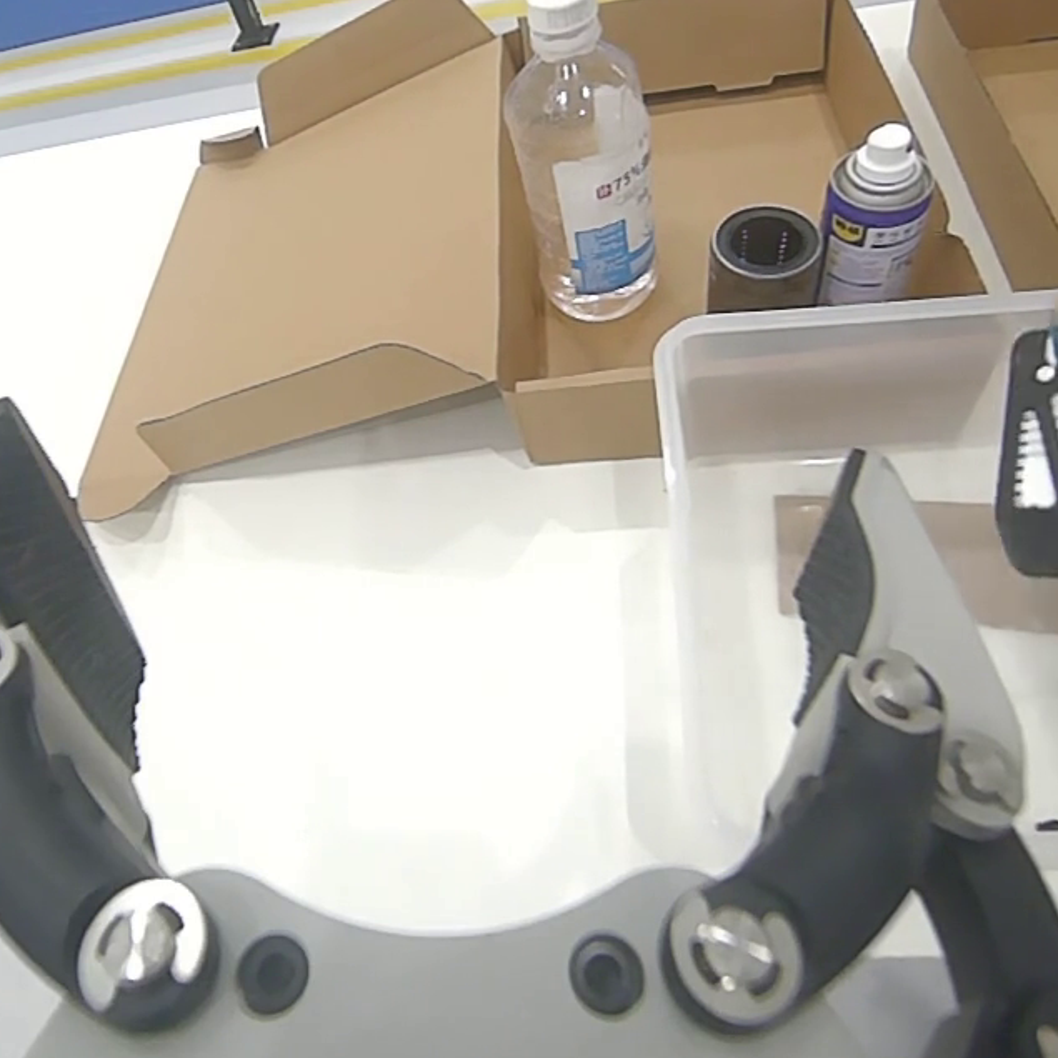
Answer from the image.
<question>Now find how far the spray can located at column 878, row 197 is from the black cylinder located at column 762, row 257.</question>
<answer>61 mm</answer>
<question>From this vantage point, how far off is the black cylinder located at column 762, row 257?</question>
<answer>391 mm</answer>
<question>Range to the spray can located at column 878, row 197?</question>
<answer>343 mm</answer>
